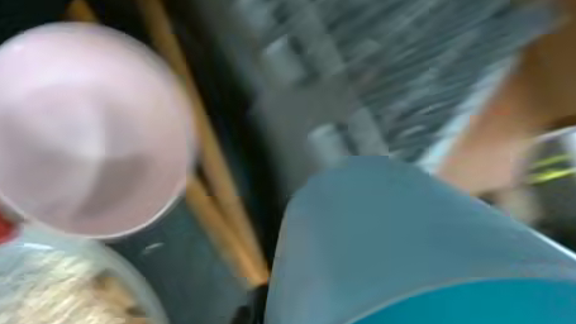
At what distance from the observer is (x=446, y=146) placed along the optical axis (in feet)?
1.671

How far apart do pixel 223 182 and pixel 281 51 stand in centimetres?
10.9

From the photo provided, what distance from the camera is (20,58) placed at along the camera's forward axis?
0.704 feet

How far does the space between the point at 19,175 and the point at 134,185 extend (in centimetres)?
6.7

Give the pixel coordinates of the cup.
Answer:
(470, 295)

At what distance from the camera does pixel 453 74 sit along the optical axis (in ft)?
1.778

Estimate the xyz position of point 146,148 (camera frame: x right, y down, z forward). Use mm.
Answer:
(-97, -9, 278)

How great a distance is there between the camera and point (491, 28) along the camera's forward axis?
1.951ft

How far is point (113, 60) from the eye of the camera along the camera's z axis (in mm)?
253

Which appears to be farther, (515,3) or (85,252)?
(515,3)

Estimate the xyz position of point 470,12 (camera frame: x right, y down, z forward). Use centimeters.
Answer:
(24.5, -20.2, 57.5)

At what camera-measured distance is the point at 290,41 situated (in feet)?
0.988

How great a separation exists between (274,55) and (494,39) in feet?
1.415

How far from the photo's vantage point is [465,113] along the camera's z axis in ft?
1.780

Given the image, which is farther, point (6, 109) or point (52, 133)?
point (52, 133)

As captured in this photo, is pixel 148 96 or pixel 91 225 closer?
pixel 91 225

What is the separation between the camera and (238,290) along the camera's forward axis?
0.318m

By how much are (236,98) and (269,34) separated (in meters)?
0.061
